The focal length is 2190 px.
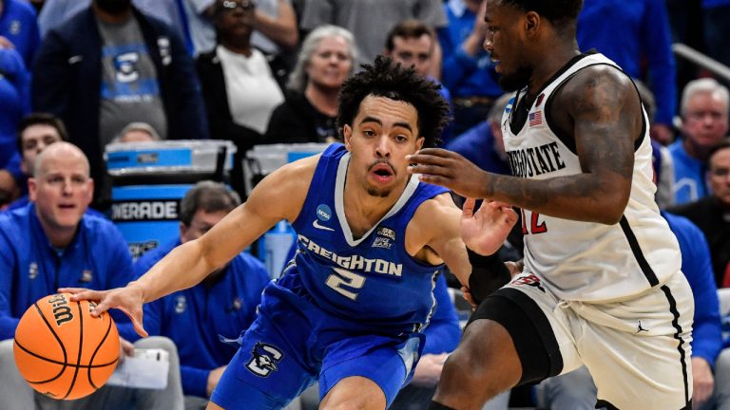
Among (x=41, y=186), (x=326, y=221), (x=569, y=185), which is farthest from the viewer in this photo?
(x=41, y=186)

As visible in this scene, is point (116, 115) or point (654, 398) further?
point (116, 115)

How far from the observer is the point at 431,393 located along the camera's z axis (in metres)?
11.8

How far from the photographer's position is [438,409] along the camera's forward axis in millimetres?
7109

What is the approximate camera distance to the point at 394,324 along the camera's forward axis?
922cm

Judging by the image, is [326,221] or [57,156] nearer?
[326,221]

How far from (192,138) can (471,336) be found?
7.77 meters

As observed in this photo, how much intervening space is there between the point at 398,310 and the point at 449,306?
9.98ft

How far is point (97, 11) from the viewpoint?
48.4 ft

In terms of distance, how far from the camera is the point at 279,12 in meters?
17.2

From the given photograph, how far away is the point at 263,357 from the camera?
919cm

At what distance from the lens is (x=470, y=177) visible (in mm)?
6852

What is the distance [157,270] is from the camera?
8.67 m

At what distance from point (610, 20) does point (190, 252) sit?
8465 mm

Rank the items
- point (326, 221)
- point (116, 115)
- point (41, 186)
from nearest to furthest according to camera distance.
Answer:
point (326, 221)
point (41, 186)
point (116, 115)

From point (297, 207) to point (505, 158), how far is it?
5301mm

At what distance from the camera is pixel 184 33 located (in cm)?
1709

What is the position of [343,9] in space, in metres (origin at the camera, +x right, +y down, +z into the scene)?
(-0.17, -1.53, 17.14)

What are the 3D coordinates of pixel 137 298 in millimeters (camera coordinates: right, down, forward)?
(-870, 358, 8383)

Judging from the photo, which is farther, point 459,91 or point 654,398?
point 459,91

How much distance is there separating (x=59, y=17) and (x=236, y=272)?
14.3ft

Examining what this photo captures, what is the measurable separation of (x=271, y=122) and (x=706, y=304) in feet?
11.4

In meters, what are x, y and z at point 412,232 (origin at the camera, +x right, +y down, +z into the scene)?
(0.19, 0.11, 8.84)
